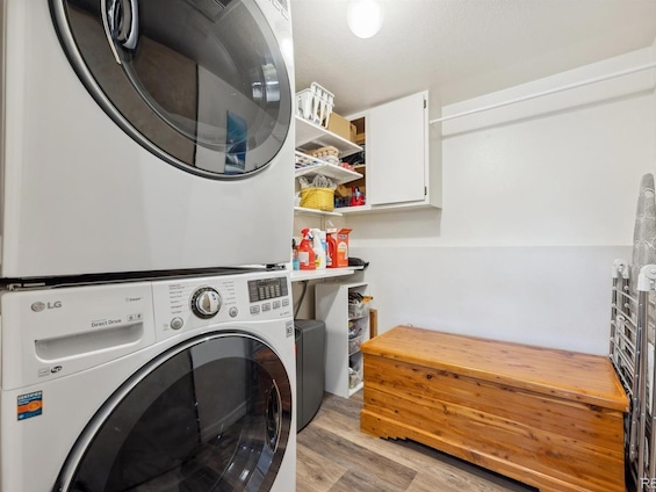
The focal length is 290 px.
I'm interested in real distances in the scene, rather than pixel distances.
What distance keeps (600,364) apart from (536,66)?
170 centimetres

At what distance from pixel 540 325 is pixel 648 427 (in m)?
0.66

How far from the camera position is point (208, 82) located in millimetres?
741

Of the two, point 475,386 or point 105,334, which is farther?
point 475,386

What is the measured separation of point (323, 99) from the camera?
1871 mm

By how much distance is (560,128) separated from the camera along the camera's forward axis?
1674mm

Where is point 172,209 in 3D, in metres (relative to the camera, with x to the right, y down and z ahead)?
(-0.34, -0.08, 0.67)

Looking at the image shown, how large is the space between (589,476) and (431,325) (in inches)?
42.5

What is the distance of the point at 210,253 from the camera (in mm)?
744

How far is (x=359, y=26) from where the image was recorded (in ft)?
3.82

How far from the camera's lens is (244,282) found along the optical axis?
793mm

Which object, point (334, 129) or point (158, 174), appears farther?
point (334, 129)

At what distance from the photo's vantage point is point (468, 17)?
1.33 meters

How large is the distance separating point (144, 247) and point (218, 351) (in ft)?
0.96

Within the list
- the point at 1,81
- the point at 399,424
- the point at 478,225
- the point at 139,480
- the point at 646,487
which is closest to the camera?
the point at 1,81

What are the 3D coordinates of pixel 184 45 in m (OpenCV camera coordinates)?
(-0.34, -0.47, 0.71)

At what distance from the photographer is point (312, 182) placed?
2.16 m

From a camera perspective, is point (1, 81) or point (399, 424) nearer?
point (1, 81)

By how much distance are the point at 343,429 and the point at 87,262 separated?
164cm

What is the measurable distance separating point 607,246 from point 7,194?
7.62 feet

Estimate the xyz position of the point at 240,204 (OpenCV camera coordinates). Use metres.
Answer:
(-0.23, -0.11, 0.79)

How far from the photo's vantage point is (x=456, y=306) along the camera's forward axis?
6.52 feet

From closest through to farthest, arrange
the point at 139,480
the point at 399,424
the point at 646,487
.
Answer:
the point at 139,480 → the point at 646,487 → the point at 399,424
